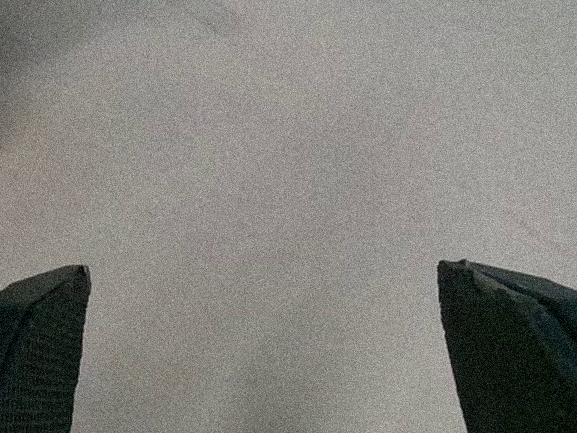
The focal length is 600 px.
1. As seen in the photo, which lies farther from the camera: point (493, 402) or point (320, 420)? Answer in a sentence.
The more distant is point (320, 420).
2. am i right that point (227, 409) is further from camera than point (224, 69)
nope
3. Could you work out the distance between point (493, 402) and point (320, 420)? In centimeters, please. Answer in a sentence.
They're about 12.9 centimeters apart.
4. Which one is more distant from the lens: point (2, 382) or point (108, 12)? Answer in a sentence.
Point (108, 12) is the farther one.
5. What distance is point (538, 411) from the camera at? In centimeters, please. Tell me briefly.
7.3 centimeters, roughly.
